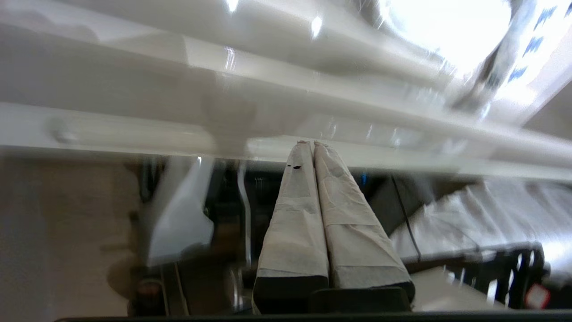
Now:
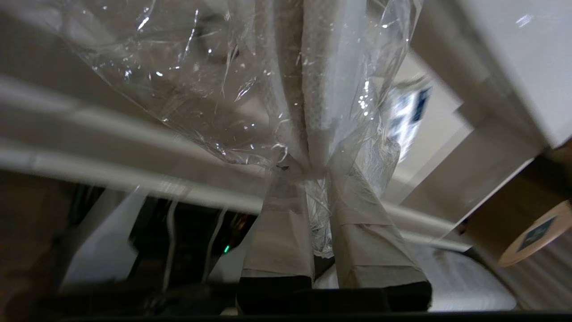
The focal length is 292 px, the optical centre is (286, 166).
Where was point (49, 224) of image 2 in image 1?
[123, 201]
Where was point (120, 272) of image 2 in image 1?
[201, 241]
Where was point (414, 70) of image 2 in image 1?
out of view
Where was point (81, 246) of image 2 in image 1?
[158, 222]
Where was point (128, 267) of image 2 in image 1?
[207, 237]
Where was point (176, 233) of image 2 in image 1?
[249, 198]
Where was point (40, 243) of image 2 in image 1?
[119, 220]
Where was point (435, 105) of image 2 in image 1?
out of view
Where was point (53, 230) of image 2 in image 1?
[128, 207]
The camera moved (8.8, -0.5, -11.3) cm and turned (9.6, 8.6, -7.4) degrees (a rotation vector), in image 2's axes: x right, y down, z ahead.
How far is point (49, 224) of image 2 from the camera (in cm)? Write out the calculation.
In image 1: (123, 201)
Lens distortion: small
With the camera's turn undone = (123, 201) rotated by (-9.6, -8.6, 7.4) degrees = (46, 231)
Shift in y = 231 − 224 = 7 px, too small to triangulate
Depth ≈ 93.6 cm
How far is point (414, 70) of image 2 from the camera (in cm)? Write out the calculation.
In image 1: out of view, so can't triangulate
Depth ≈ 59.7 cm
